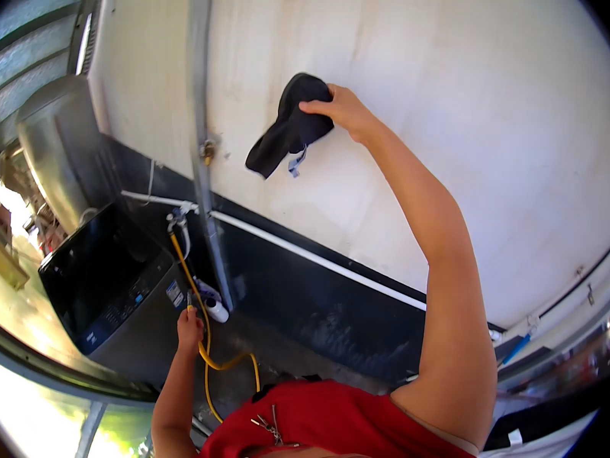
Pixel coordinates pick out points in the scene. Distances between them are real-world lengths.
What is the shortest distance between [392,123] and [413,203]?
18.0 centimetres

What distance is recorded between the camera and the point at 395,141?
305 millimetres

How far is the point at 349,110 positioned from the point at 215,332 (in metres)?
2.340

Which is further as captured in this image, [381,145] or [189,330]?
[189,330]

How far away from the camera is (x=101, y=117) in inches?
31.54

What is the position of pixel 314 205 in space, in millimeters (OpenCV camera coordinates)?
(25, -63, 621)

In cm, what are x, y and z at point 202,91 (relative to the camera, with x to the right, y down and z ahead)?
(-28.1, -38.0, 52.2)

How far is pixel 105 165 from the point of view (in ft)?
2.774

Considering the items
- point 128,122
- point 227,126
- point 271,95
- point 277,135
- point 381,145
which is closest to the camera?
point 381,145

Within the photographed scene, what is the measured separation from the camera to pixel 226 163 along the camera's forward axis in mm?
667

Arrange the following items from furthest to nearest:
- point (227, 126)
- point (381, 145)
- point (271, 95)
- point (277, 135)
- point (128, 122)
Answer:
point (128, 122) > point (227, 126) > point (271, 95) > point (277, 135) > point (381, 145)

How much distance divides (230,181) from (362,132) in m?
0.500

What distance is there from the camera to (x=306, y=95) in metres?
0.340

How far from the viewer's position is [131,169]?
3.140ft

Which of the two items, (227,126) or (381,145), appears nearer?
(381,145)

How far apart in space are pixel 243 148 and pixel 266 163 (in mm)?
180

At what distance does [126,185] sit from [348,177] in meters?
1.270

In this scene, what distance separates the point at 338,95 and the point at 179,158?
2.246 ft

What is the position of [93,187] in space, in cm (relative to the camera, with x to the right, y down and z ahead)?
(-100.0, -18.2, 75.3)

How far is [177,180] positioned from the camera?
870 mm

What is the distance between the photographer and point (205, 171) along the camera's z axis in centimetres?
70.1

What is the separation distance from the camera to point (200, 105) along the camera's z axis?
56.0 cm

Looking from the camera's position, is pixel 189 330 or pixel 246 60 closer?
pixel 246 60
